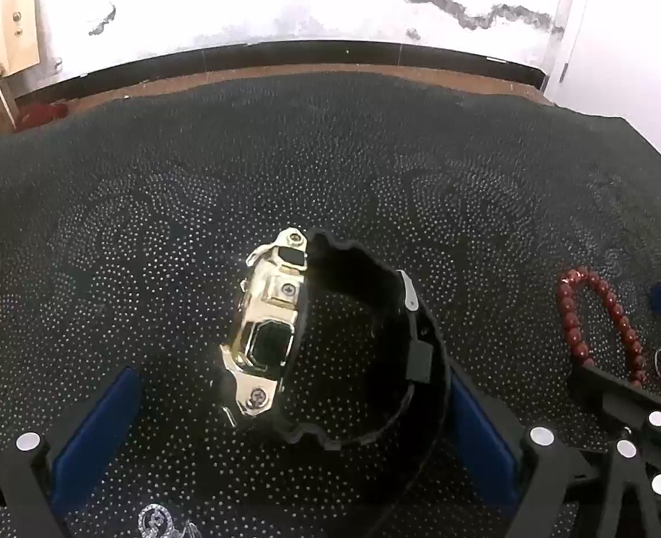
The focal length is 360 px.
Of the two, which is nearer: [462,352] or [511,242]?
[462,352]

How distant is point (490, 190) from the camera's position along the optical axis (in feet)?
0.590

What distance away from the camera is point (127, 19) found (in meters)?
0.905

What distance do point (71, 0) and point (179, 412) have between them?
151.2 centimetres

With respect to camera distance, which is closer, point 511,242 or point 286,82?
point 511,242

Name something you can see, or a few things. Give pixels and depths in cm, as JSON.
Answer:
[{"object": "black dotted mat", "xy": [223, 179], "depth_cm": 16.6}, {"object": "black strap", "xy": [349, 269], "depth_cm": 11.1}]

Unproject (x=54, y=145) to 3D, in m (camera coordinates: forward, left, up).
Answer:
(0.183, 0.193, 0.090)

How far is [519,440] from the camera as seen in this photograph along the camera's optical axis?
2.78 inches

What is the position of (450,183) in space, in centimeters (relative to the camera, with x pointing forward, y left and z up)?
(17.9, -6.6, 4.5)

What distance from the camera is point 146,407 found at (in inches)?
3.96

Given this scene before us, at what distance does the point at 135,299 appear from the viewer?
12.3 centimetres

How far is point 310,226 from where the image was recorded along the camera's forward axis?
0.152 metres

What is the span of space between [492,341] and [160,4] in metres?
1.424

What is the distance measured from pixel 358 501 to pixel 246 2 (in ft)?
4.634

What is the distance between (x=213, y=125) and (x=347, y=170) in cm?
9.0

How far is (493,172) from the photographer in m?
0.190

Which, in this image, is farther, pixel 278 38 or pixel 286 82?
pixel 278 38

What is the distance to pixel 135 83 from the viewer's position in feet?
3.700
